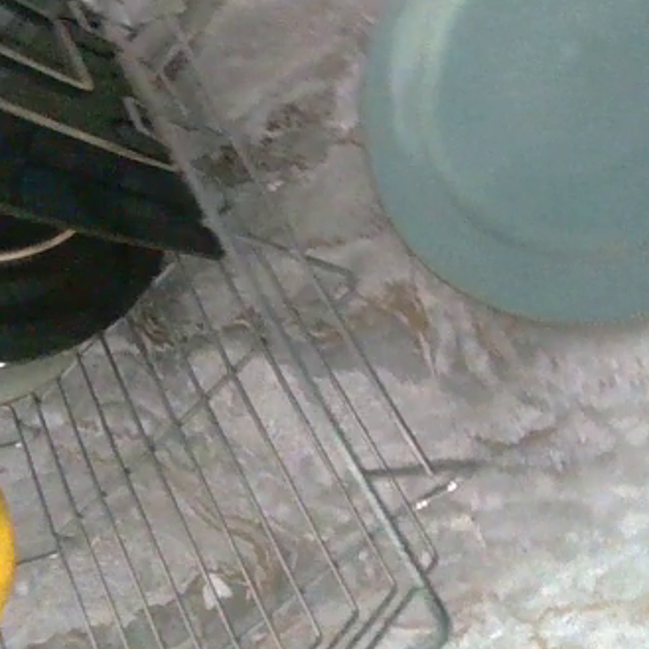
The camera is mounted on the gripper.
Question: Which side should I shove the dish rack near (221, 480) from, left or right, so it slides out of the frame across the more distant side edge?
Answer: Left

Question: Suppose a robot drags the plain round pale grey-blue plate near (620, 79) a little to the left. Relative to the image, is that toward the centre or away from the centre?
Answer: Toward the centre

